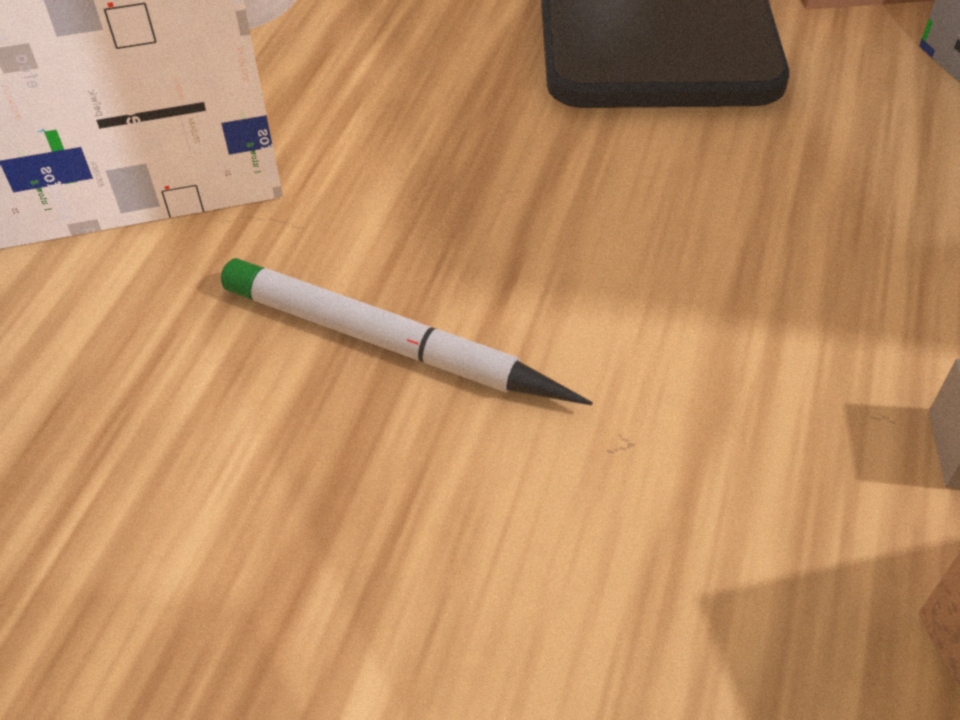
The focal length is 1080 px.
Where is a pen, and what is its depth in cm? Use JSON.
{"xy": [391, 331], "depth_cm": 24.4}
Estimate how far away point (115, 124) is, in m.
0.253
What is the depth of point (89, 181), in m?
0.263
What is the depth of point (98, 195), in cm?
26.7
